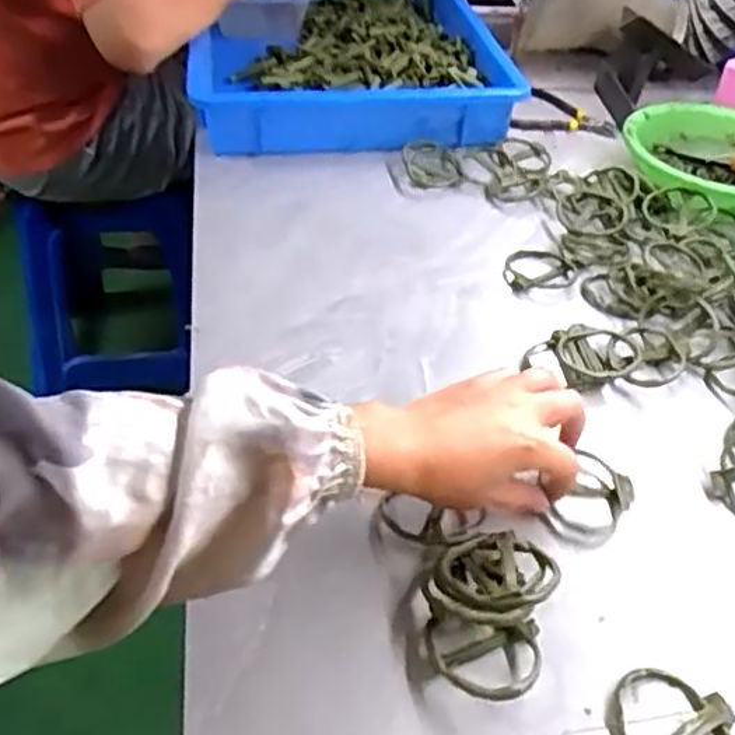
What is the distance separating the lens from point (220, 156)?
0.897 meters

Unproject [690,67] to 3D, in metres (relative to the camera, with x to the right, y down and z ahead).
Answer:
(0.425, -0.392, 1.012)

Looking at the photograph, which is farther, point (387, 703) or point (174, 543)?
point (387, 703)

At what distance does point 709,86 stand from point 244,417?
89.4cm

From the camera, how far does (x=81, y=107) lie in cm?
110.2

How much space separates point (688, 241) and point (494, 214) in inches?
7.57

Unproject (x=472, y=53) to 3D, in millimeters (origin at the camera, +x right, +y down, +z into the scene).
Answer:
(132, -396, 987)

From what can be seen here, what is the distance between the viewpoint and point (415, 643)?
0.486 meters

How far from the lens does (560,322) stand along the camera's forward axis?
0.703 metres

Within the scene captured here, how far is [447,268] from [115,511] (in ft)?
1.437

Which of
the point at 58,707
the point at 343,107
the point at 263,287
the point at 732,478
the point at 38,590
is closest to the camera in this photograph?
the point at 38,590

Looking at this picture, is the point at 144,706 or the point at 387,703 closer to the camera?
the point at 387,703

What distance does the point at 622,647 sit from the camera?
48.9cm

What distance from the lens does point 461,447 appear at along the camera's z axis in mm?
468

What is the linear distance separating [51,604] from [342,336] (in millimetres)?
327

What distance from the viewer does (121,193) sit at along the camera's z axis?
4.097ft

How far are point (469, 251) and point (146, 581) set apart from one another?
0.457 meters

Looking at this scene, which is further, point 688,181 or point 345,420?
point 688,181

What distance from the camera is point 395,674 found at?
47.3 centimetres

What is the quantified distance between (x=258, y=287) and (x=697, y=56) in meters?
0.688

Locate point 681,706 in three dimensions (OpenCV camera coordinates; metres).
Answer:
(0.172, 0.183, 0.459)

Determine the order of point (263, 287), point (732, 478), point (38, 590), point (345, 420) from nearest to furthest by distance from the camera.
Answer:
point (38, 590), point (345, 420), point (732, 478), point (263, 287)

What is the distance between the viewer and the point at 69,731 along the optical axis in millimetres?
1180
